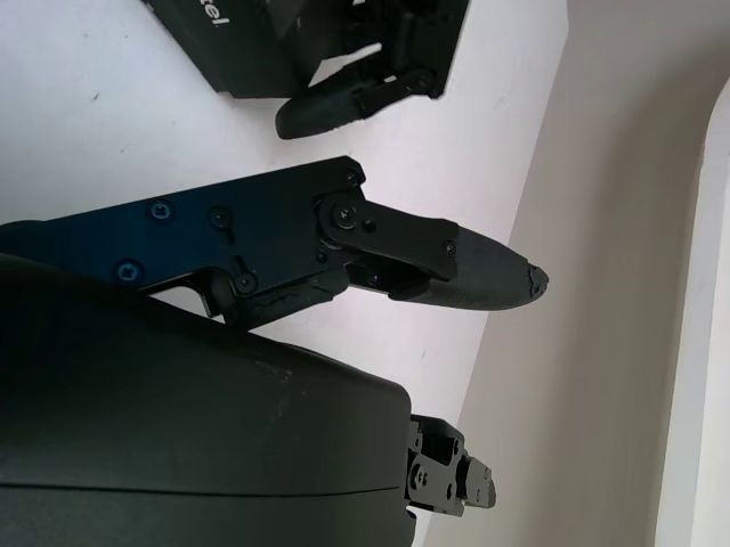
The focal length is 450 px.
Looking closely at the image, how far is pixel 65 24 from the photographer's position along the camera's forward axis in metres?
0.170

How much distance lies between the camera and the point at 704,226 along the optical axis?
599 mm

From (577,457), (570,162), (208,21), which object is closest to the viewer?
(208,21)

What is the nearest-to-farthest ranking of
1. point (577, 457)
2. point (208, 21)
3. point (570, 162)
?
point (208, 21) → point (577, 457) → point (570, 162)

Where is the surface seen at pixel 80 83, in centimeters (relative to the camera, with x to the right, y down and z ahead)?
(-11.8, -7.7, 17.8)

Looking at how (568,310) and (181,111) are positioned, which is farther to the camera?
(568,310)

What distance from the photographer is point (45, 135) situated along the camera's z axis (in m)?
0.171

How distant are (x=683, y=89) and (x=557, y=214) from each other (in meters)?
0.296

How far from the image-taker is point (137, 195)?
0.204 metres

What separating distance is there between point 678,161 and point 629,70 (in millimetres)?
204

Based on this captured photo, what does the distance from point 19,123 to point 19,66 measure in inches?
0.78

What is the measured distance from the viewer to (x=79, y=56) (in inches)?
6.93

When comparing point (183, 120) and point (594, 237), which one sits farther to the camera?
point (594, 237)

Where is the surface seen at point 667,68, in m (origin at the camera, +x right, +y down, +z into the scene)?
(0.493, -0.346, 0.747)

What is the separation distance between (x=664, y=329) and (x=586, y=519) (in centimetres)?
26.5

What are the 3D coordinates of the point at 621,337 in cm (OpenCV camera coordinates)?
(33.8, 8.7, 61.2)

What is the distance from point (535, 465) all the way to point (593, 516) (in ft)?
0.275

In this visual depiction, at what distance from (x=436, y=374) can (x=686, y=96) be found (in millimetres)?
624

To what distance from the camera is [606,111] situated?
0.755 meters

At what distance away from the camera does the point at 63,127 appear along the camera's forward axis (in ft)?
0.576

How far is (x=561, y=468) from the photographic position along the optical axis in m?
0.573

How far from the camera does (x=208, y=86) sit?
0.730ft

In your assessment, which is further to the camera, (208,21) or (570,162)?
(570,162)
